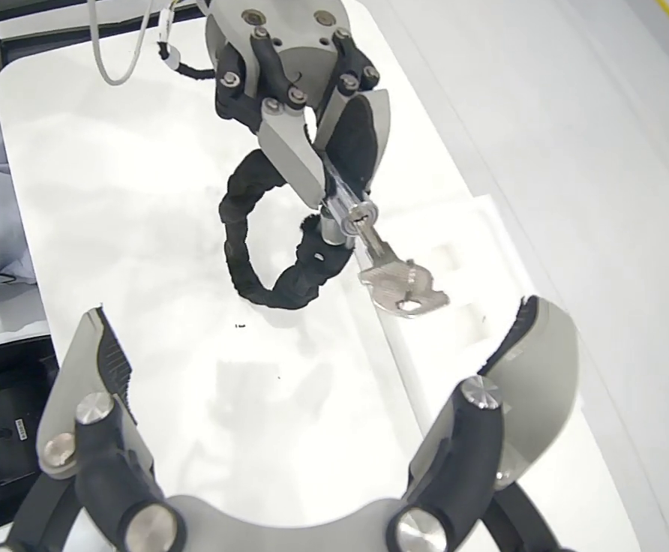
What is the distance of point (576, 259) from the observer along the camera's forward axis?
1.340 meters

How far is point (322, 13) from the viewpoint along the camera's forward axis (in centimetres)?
19.4

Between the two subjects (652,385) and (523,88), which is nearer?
(652,385)

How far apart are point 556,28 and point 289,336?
6.870ft

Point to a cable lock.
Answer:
(349, 214)

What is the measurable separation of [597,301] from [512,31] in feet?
4.048

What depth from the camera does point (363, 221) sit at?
0.165 meters

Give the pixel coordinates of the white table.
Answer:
(281, 394)

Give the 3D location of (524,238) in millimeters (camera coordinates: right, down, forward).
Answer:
(667, -133, 1318)

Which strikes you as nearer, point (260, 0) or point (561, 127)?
point (260, 0)

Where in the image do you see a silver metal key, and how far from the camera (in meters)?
(390, 268), 0.155 meters

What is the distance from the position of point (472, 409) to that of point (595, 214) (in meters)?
1.680

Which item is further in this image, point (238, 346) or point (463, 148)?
point (463, 148)

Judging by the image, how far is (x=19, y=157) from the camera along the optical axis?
424mm

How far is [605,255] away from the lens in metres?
1.378

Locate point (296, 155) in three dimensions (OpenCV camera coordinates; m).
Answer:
(-0.019, -0.056, 0.167)

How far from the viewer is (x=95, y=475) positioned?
63mm

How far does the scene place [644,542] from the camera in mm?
1088

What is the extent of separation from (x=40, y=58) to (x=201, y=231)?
0.364m

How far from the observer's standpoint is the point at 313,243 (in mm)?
204
